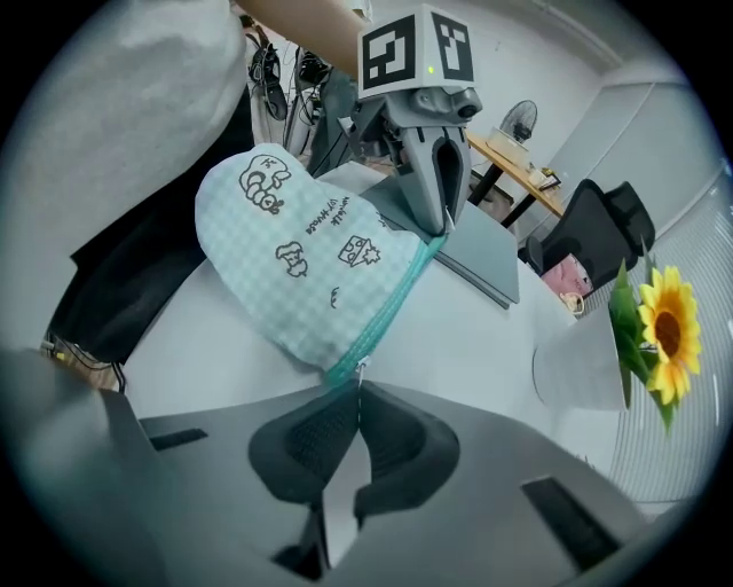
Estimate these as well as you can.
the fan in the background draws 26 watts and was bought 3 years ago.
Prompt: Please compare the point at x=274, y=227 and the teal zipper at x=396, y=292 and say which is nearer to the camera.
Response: the point at x=274, y=227

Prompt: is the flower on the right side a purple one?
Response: no, it's yellow with a brown centre

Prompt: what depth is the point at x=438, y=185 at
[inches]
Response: 5.2 inches

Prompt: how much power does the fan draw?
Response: 26 watts

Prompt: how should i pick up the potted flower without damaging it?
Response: hold it by the pot, not the petals

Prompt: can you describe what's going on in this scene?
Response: two grippers are holding a checked, cartoon-printed fabric item over a white table, and someone in a light top is standing on the left. there's a flower in a white pot on the right, with flat grey items on the table. a fan on a desk and an office chair are in the background.

